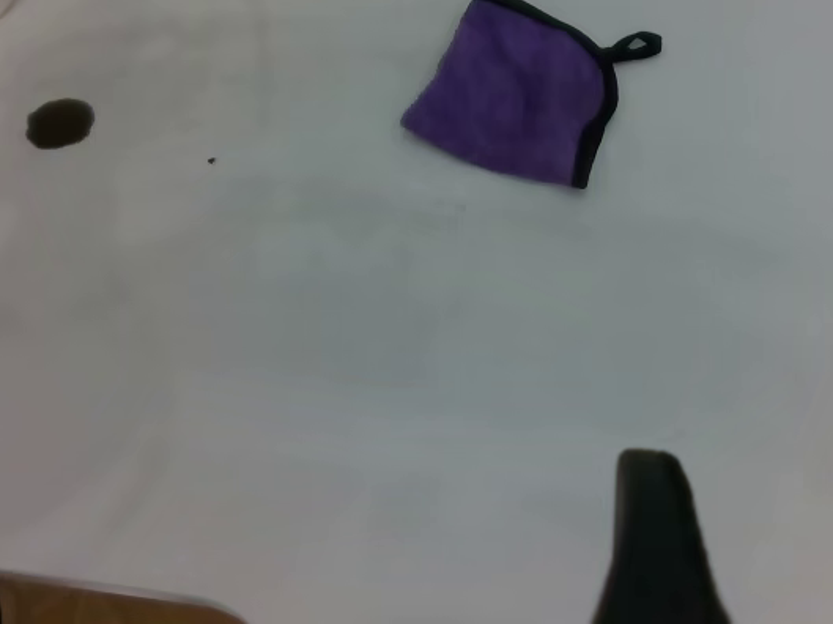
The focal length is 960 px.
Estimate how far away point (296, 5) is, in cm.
64.5
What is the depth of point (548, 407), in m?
0.499
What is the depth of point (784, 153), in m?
0.585
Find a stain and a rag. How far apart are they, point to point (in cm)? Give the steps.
Stain: at (59, 122), depth ≈ 59.2 cm
Rag: at (515, 107), depth ≈ 58.9 cm
Offset in the image plane ≈ 28.0 cm
Depth offset = 59.2 − 58.9 = 0.3 cm
Distance = √(offset in the image plane² + depth offset²) = √(28.0² + 0.3²) = 28.0 cm
